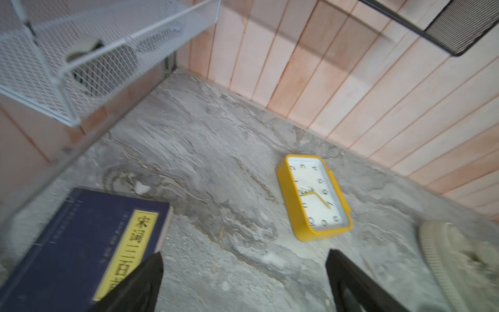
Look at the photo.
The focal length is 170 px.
- With pixel x increasing to the right, is the image centre's x minus the blue book's x-coordinate positive or negative?
= positive
- Advising a photographer using on-camera flash on two matching objects: which risks being overexposed, the blue book or the yellow clock?
= the blue book
- After rotating this photo by 180 degrees, is the blue book to the right or left of the yellow clock?
= right
- Would it be correct to say the blue book sits farther from the lens than the yellow clock?
= no
